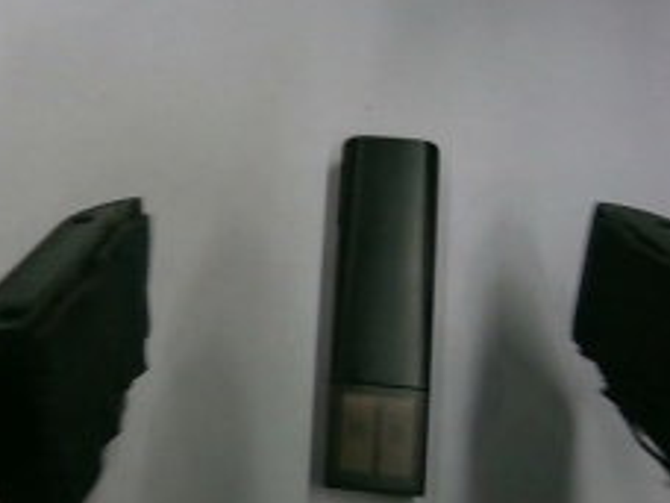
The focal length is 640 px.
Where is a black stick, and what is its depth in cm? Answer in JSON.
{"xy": [383, 310], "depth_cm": 10.6}
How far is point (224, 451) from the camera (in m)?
0.106
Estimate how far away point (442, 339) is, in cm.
11.4
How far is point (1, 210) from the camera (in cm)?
12.2
